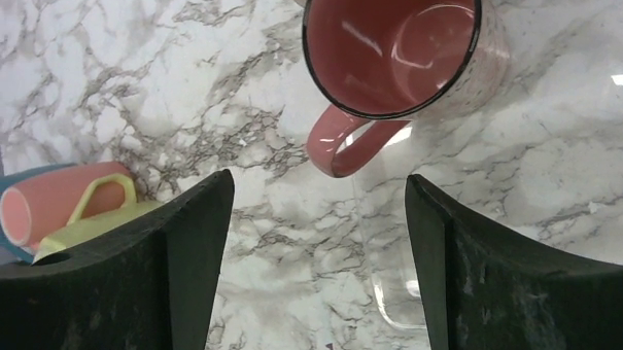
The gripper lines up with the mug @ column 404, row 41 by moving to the right.
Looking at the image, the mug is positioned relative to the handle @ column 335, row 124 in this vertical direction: up.
